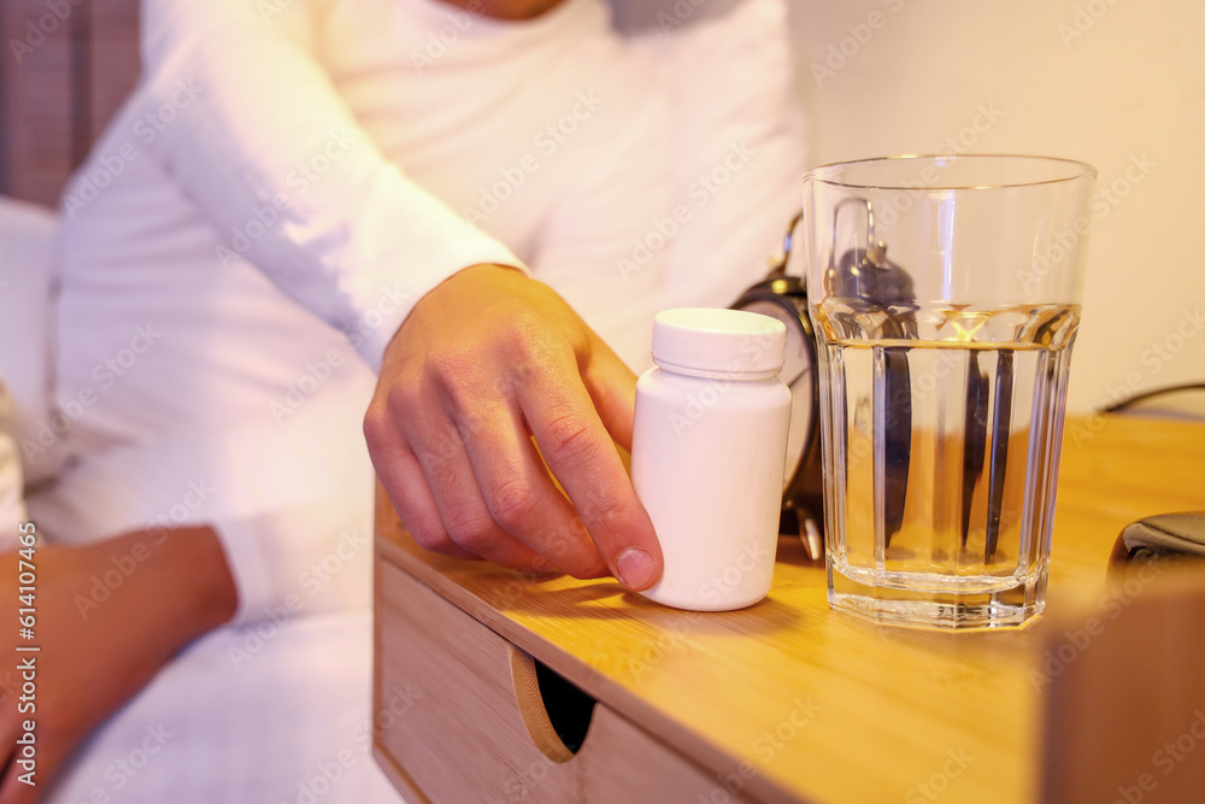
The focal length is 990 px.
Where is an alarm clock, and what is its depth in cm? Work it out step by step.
Pixel: (803, 397)
Edges: (795, 216), (812, 556)
Size in the image = √((812 − 795)² + (556 − 216)²) = 340 px
True size ≈ 12.9 cm
Depth = focal length × true size / size in the image = 990 × 12.9 / 340 = 37.6 cm
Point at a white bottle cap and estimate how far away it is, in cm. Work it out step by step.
Pixel: (718, 342)
Edges: (653, 338), (786, 347)
Size in the image = √((786 − 653)² + (347 − 338)²) = 133 px
True size ≈ 3.9 cm
Depth = focal length × true size / size in the image = 990 × 3.9 / 133 = 29.0 cm
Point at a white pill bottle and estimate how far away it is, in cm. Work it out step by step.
Pixel: (713, 455)
Edges: (711, 609), (713, 310)
Size in the image = √((713 − 711)² + (609 − 310)²) = 299 px
True size ≈ 8.9 cm
Depth = focal length × true size / size in the image = 990 × 8.9 / 299 = 29.5 cm
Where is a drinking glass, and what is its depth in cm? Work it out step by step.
Pixel: (945, 376)
Edges: (934, 626), (952, 156)
Size in the image = √((952 − 934)² + (626 − 156)²) = 470 px
True size ≈ 13.9 cm
Depth = focal length × true size / size in the image = 990 × 13.9 / 470 = 29.3 cm
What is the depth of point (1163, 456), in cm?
45.7
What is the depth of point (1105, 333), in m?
0.504
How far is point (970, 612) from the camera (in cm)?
28.8
